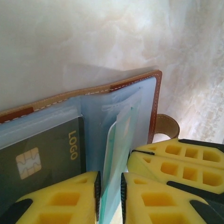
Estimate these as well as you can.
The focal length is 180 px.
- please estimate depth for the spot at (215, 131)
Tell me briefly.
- The depth of the spot at (215, 131) is 428 millimetres.
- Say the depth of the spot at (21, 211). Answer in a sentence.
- The estimated depth of the spot at (21, 211) from the camera is 56 millimetres.
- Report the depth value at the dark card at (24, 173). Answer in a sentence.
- The dark card at (24, 173) appears at a camera distance of 70 millimetres.
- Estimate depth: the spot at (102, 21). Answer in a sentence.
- From the lens, the spot at (102, 21) is about 91 millimetres away.
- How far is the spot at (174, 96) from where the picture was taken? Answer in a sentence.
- Looking through the camera, the spot at (174, 96) is about 187 millimetres away.
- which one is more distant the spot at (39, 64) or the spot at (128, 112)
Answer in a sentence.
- Of the spot at (39, 64) and the spot at (128, 112), the more distant from the viewpoint is the spot at (128, 112).
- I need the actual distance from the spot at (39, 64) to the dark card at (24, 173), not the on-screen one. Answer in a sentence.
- From the spot at (39, 64) to the dark card at (24, 173) it is 44 millimetres.
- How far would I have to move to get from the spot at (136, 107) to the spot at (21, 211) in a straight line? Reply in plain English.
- Straight-line distance, the spot at (136, 107) to the spot at (21, 211): 90 millimetres.
